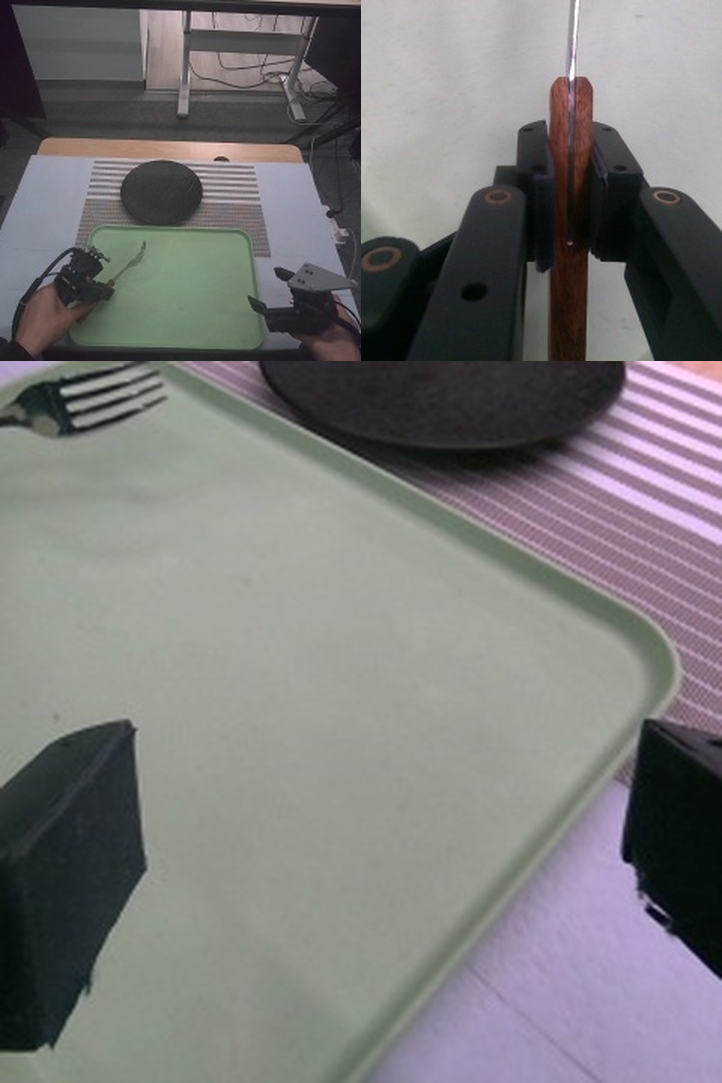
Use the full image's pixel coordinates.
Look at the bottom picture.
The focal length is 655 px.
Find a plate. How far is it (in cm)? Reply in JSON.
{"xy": [440, 395], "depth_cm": 36.8}
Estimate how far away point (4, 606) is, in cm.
27.8
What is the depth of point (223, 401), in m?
0.36
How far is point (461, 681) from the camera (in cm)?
25.1
